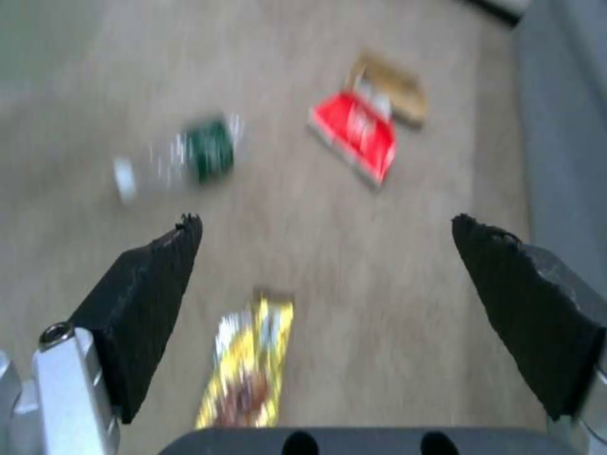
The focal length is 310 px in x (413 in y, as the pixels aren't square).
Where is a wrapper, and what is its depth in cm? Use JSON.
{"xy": [241, 397], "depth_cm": 30.2}
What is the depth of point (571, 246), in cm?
44.5
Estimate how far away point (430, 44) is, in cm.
95.5
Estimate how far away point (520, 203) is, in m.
0.620
